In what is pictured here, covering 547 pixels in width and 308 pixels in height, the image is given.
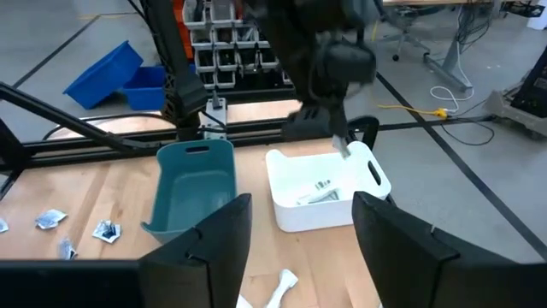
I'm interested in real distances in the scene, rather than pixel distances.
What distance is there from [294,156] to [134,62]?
2373 millimetres

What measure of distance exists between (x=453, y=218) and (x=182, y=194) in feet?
5.48

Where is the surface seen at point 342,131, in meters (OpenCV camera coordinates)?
(0.099, -0.036, 0.402)

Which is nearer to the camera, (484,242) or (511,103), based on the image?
(484,242)

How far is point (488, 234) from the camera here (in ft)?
5.01

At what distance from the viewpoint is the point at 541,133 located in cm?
218.8

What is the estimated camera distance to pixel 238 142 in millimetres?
660

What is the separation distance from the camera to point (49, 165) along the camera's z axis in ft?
1.99

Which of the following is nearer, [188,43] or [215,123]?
[215,123]

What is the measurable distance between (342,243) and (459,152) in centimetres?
212.1

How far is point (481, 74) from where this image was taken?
312.5 centimetres

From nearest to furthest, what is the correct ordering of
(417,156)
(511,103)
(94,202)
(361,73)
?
(361,73), (94,202), (417,156), (511,103)

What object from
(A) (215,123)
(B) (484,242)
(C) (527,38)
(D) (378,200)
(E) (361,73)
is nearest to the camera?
(D) (378,200)

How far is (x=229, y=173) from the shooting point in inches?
22.57

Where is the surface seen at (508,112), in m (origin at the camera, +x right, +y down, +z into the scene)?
(2.016, -0.374, 2.353)

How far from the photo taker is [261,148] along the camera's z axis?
0.65m

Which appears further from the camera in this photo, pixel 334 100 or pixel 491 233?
pixel 491 233

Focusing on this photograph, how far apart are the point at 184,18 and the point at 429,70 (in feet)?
9.25

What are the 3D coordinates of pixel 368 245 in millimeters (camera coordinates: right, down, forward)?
(31, 29, 90)

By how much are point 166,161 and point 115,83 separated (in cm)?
213.3

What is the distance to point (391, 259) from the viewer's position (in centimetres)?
7.6

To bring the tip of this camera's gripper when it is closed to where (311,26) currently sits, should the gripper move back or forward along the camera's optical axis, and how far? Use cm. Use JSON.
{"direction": "forward", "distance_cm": 17.8}

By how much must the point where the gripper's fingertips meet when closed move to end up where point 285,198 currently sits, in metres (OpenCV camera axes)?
(0.012, 0.063, 0.424)

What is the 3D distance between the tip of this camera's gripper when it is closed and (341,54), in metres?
0.26

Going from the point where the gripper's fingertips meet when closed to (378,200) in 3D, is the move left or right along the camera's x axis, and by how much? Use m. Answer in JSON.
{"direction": "right", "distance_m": 0.025}

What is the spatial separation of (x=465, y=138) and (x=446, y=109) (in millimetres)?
484

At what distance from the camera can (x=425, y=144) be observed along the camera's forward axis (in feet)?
7.23
